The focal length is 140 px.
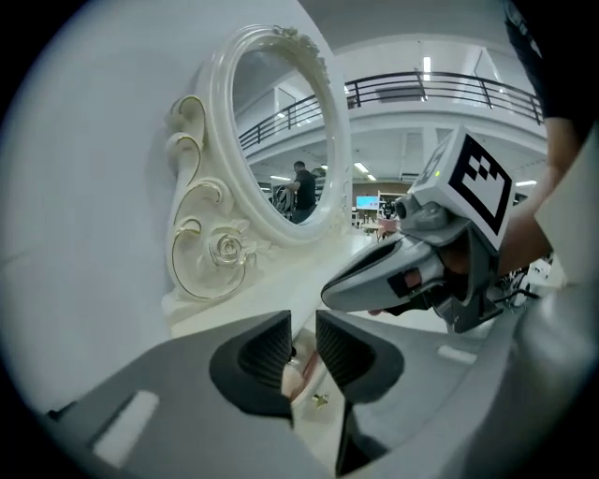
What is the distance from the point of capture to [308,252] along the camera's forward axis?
0.421m

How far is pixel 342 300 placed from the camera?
115 millimetres

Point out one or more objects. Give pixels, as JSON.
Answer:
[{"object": "little gold drawer knob", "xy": [320, 401]}]

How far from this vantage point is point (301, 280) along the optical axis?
0.303 meters

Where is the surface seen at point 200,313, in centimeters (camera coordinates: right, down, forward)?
(-15.9, 11.6, 18.0)

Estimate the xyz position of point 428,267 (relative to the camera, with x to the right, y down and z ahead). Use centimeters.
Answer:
(9.0, 1.9, 8.1)

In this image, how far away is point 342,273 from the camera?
0.143m

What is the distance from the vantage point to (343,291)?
112mm

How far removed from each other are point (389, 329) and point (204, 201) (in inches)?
9.62

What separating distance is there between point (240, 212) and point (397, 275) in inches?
9.15

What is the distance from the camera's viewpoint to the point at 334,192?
52.1 centimetres

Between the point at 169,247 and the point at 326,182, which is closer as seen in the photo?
the point at 169,247

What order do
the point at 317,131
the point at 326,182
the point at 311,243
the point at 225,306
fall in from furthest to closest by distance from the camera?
1. the point at 317,131
2. the point at 326,182
3. the point at 311,243
4. the point at 225,306

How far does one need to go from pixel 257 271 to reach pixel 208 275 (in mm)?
101

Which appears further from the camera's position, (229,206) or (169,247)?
(229,206)

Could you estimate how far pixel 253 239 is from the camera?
0.261 m

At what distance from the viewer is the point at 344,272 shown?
141mm

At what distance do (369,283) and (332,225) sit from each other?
454 mm
